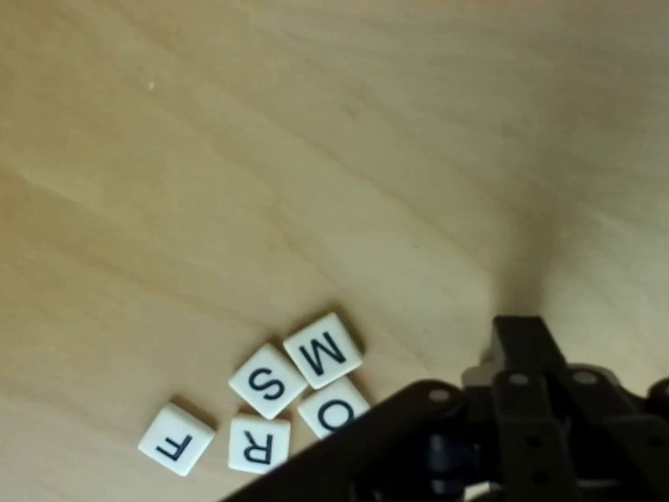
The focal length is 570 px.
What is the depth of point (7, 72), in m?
0.159
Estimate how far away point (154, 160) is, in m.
0.164
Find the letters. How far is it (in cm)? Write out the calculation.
Location: (269, 383)
Edges: (247, 360), (289, 404)
Size in the image = sqrt((289 - 247)**2 + (404 - 360)**2) = 61 px
Physical size ~ 1.9 cm
Depth = focal length * physical size / size in the image = 570 * 1.9 / 61 = 17.8 cm
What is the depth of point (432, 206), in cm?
16.4
